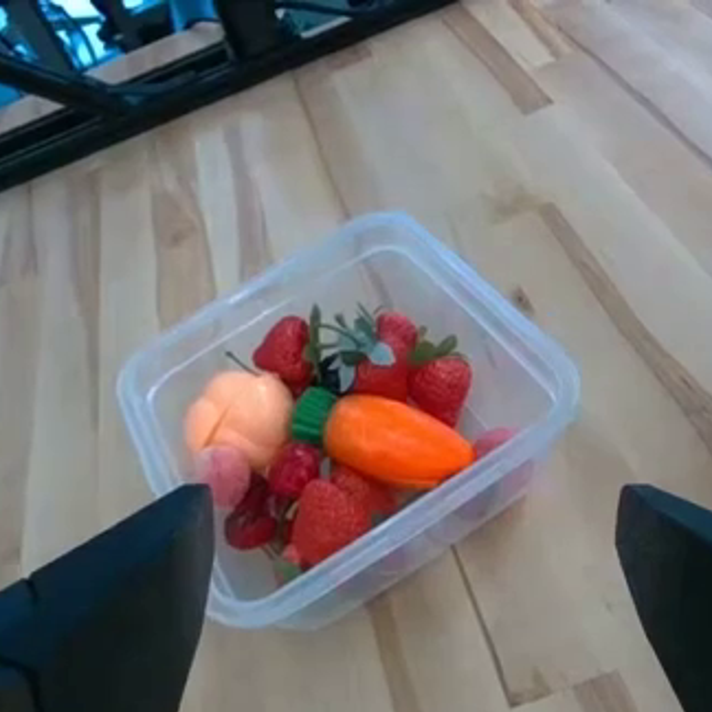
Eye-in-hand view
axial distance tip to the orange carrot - 19.8 centimetres.
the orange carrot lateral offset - 0.7 centimetres left.
